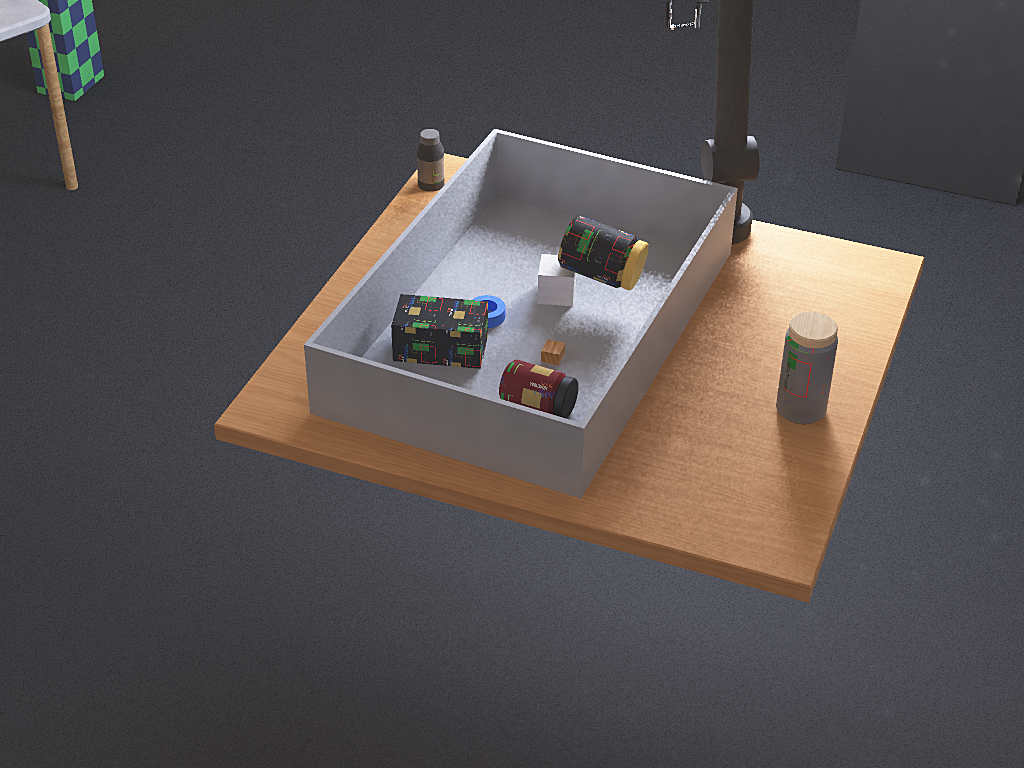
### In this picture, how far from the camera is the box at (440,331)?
2.37 m.

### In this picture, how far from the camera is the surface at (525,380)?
2.29 m.

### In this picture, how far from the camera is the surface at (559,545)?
3.17 m.

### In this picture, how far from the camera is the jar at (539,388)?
2.28 m.

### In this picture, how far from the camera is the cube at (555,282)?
2.49 m.

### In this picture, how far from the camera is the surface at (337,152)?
4.21 m.

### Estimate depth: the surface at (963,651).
2.97 m.

